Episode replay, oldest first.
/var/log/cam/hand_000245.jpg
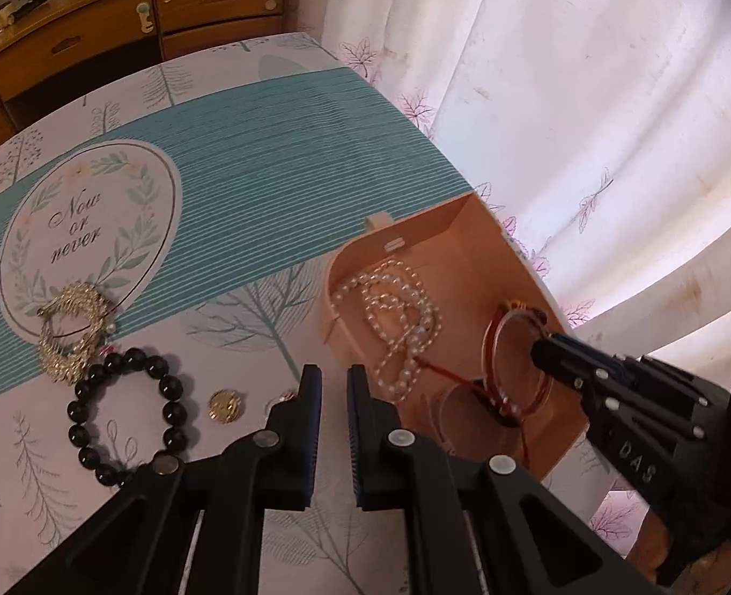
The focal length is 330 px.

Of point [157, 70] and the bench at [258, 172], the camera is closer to the bench at [258, 172].
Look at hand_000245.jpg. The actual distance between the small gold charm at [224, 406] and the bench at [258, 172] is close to 181 millimetres.
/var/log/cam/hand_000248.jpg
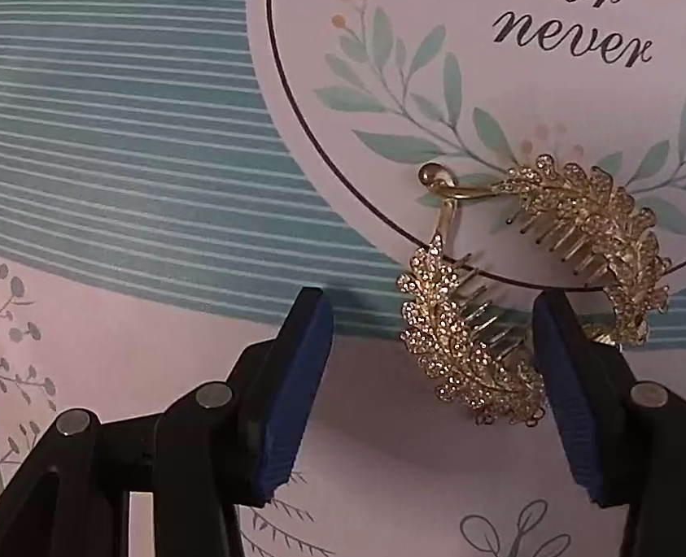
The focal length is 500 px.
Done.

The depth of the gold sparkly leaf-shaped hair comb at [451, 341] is 128 millimetres.
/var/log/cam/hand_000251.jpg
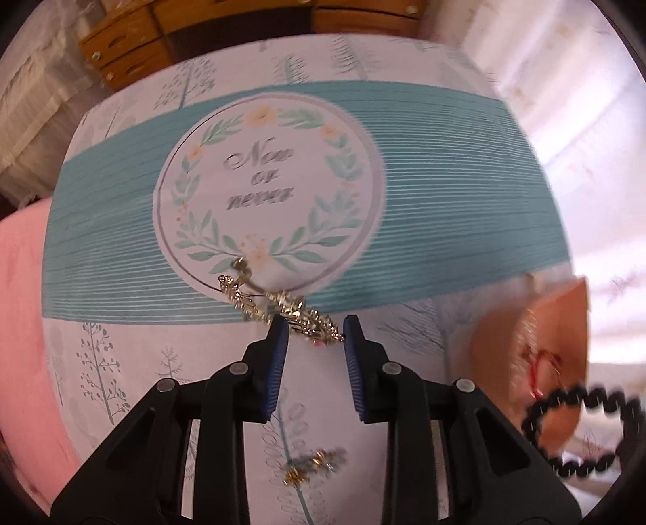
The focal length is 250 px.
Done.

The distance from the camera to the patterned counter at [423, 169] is 192 millimetres.
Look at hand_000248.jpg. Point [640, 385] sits 77 millimetres from the camera.
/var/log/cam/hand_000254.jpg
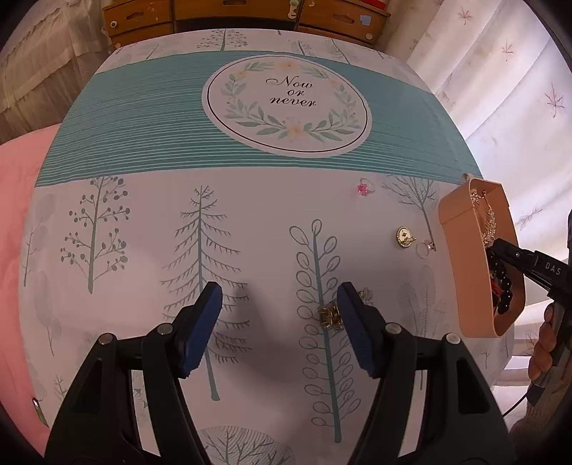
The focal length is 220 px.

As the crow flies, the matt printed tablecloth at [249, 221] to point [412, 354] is 137 millimetres.
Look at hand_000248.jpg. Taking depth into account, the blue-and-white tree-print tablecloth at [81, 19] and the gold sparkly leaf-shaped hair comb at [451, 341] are 154 millimetres apart.
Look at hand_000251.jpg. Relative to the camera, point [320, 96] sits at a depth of 212 millimetres.
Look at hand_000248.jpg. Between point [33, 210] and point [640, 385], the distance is 172 millimetres.
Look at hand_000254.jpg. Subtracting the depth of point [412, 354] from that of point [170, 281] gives 84 millimetres.
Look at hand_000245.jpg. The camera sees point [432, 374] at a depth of 208 millimetres.
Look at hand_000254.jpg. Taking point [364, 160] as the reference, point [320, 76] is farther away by 47 millimetres.
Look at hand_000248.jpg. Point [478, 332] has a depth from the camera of 128 millimetres.
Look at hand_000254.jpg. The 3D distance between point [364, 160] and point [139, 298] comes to 236 millimetres.
